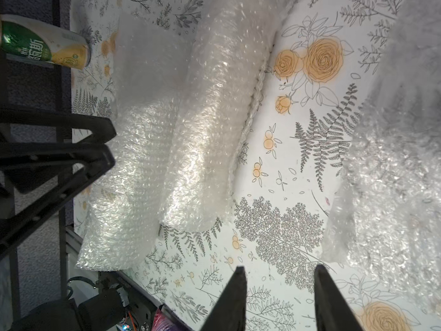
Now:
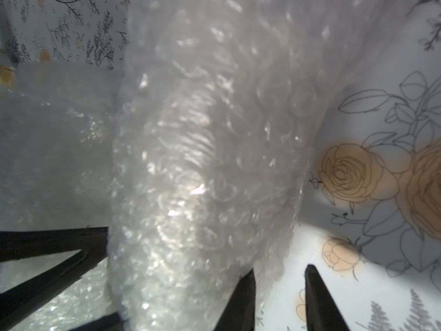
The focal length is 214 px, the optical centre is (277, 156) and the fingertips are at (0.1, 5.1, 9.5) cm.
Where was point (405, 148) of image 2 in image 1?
[305, 46]
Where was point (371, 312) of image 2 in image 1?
[295, 128]
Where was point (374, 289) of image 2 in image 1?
[296, 115]
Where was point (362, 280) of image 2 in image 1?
[292, 113]
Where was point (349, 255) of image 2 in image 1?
[286, 102]
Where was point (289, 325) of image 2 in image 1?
[260, 155]
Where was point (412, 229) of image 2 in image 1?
[309, 81]
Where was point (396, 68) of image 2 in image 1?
[301, 15]
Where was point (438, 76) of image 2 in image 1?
[314, 16]
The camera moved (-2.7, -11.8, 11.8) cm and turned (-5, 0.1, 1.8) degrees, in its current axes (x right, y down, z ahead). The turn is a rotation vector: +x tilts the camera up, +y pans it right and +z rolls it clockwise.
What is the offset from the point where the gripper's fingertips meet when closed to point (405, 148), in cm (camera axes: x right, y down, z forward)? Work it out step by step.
Match in image 1: (305, 46)
Lens distortion: small, but non-square pixels can throw off triangulation
Depth by eye ≈ 8.6 cm
Right of the camera = (x - centre x) * depth / focal length = (405 - 277) * 8.6 / 214 = 5.1 cm
Down from the camera = (y - centre y) * depth / focal length = (148 - 156) * 8.6 / 214 = -0.3 cm
Offset = (right, down, depth) - fingertips = (5.1, -0.3, 8.6) - (0.1, 5.1, 9.5) = (5.0, -5.4, -0.9) cm
Between the fingers? no
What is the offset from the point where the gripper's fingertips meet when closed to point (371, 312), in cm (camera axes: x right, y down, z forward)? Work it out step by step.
Match in image 1: (295, 128)
Lens distortion: small
Corrected for the turn = (295, 128) rotated by (5, -0.1, -1.8) degrees = (294, 108)
Disparity in y = 108 - 312 = -204 px
Pixels from centre = 108 - 156 = -48 px
Depth = (focal length * move down - pixels from centre * move ahead) / disparity = (214 * (-11.8) - (-48) * 11.8) / (-204) = (-2525.2 - (-566.4)) / (-204) = -1958.8 / (-204) = 9.6 cm
Right of the camera ≈ 4.2 cm
Down from the camera ≈ 6.6 cm
Offset = (right, down, depth) - fingertips = (4.2, 6.6, 9.6) - (0.1, 5.1, 9.5) = (4.1, 1.5, 0.1) cm
Between the fingers? maybe
